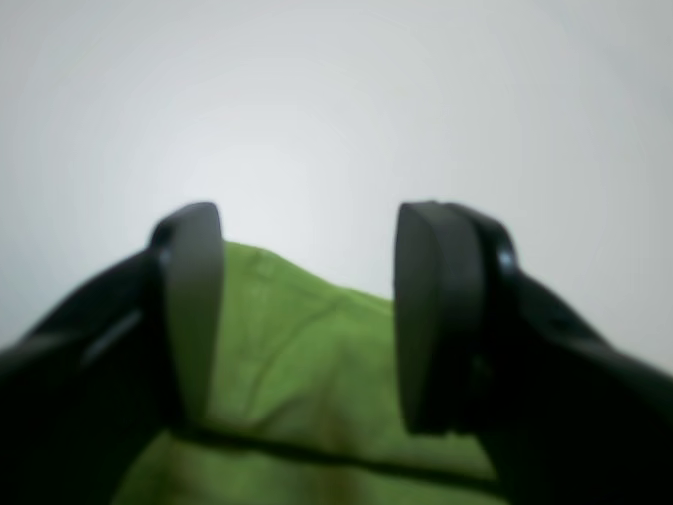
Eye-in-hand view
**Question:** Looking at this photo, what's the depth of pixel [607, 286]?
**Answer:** 8.8 in

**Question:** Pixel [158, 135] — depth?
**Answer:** 8.3 in

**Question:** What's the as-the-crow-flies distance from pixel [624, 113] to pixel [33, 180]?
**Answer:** 10.2 in

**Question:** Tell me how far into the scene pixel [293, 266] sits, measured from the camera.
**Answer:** 7.8 in

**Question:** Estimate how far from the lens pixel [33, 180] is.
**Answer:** 7.5 in

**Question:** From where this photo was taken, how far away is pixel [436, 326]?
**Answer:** 3.4 in

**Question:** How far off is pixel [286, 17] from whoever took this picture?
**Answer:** 9.8 in

